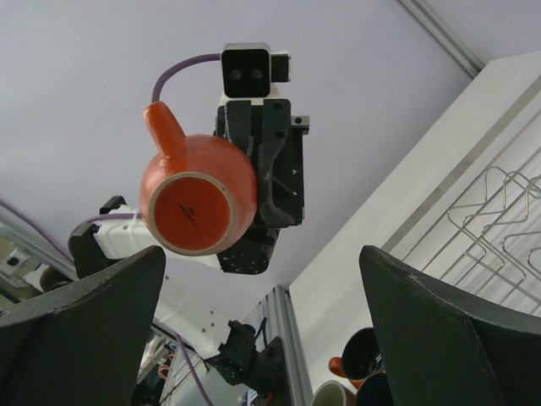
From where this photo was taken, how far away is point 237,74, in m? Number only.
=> 0.284
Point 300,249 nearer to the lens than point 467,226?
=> no
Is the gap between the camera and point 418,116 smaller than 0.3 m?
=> no
